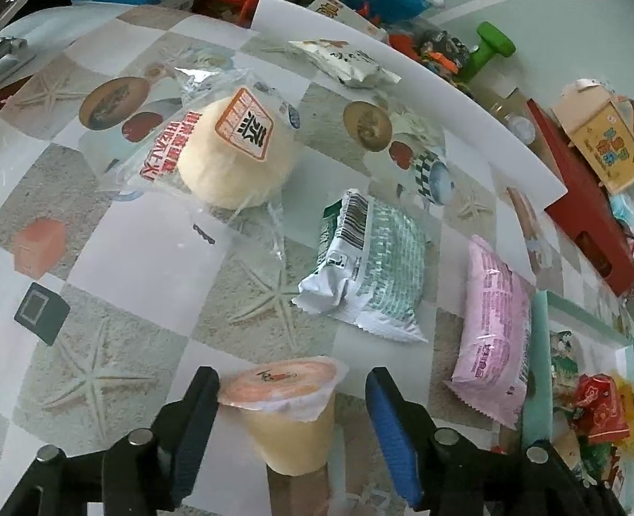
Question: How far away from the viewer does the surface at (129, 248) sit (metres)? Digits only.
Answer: 0.128

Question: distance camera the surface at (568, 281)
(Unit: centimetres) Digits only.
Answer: 28.1

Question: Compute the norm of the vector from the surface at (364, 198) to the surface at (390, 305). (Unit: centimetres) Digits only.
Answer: 5.7

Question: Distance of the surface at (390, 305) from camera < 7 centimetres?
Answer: No.

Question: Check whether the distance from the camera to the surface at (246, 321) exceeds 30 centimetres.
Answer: No.

